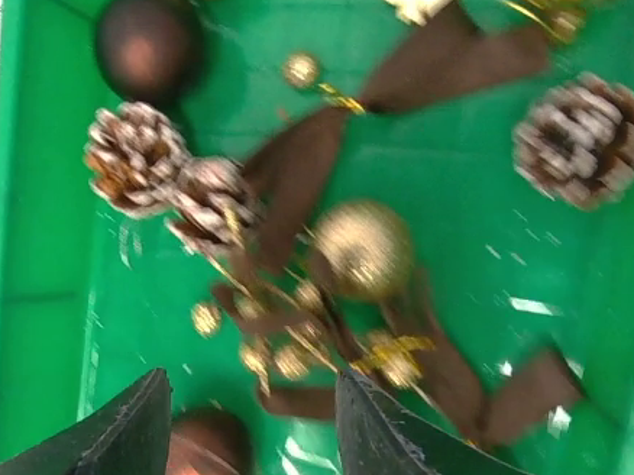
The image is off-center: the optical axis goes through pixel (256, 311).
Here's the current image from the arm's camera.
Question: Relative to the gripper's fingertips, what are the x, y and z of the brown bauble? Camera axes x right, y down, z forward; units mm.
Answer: -17, 38, 74

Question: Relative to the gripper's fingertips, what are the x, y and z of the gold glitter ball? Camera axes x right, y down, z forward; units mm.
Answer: 40, -42, 56

